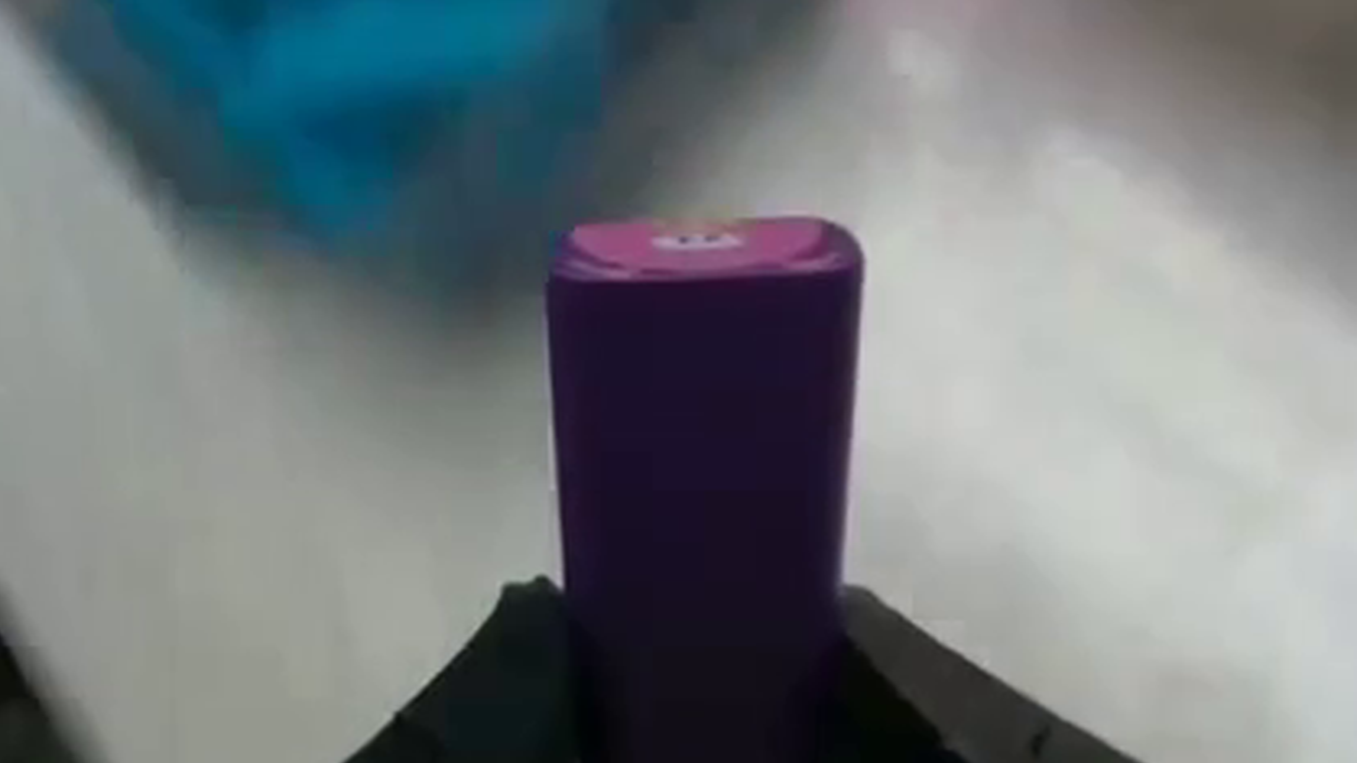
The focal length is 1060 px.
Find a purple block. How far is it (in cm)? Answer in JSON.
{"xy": [706, 316], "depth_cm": 8.1}
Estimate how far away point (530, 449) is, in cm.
22.6
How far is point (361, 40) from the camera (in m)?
0.225
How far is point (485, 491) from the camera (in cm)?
22.8
